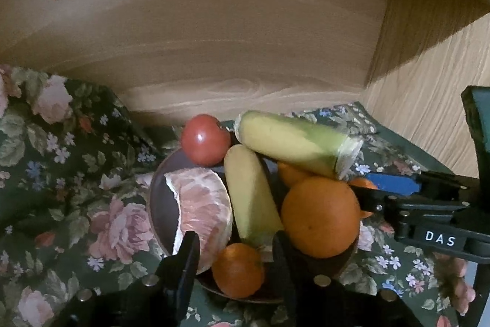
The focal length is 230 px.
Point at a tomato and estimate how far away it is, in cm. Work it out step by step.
Pixel: (204, 141)
Opposite edges: (186, 122), (223, 158)
Size in pixels = √((223 − 186)² + (158 − 122)²) = 52 px
Real size ≈ 4.9 cm
Depth = focal length × real size / size in pixels = 230 × 4.9 / 52 = 21.7 cm
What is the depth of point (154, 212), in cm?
17.2
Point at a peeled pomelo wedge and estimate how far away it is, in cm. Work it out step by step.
Pixel: (200, 195)
Opposite edges: (178, 222), (232, 216)
Size in pixels = √((232 − 178)² + (222 − 216)²) = 54 px
Real size ≈ 4.0 cm
Depth = focal length × real size / size in pixels = 230 × 4.0 / 54 = 17.0 cm
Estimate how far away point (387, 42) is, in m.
0.302
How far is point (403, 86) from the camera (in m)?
0.307
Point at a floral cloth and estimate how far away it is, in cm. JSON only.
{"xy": [47, 163], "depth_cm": 14.4}
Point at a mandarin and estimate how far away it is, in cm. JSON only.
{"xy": [320, 213], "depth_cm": 14.5}
